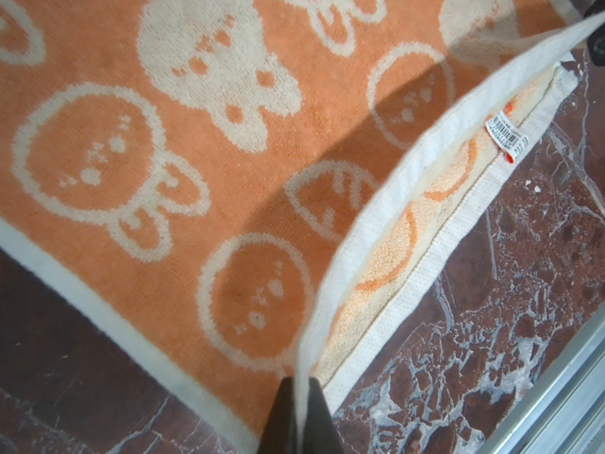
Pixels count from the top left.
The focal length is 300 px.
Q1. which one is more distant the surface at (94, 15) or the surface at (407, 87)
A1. the surface at (407, 87)

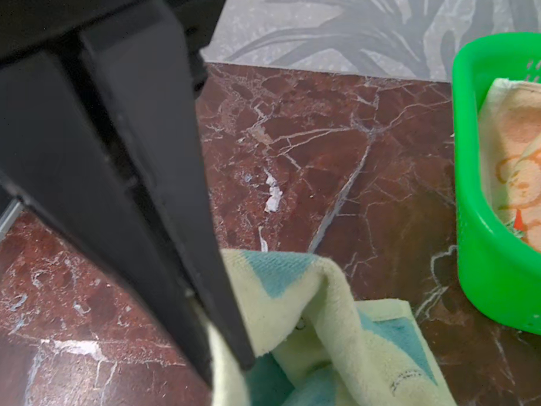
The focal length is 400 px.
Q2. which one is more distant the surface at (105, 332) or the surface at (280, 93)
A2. the surface at (280, 93)

